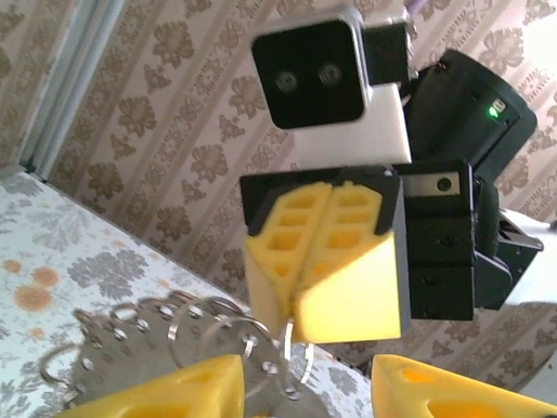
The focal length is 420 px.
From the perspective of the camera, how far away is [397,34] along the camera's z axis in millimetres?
160

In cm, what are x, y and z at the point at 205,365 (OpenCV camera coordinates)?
(-1.5, 3.1, 8.4)

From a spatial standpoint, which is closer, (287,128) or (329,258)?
(329,258)

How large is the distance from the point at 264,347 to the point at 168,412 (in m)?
0.049

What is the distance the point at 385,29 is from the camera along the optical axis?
159mm

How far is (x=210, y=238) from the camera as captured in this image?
784mm

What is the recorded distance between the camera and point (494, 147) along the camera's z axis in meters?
0.240

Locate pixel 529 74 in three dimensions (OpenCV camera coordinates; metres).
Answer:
(0.380, -0.205, 0.620)

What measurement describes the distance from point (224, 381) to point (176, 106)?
0.680 m

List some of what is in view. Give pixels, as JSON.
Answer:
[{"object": "keyring", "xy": [286, 338]}]

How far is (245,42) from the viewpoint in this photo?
65.8 centimetres

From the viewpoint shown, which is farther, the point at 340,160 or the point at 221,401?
the point at 340,160

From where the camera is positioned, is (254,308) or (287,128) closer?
(254,308)

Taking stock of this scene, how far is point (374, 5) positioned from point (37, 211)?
58.2 centimetres

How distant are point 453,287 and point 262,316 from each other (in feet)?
0.291

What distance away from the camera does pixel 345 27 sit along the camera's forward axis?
0.153 metres

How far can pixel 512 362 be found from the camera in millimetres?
797

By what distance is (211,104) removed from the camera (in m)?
0.698
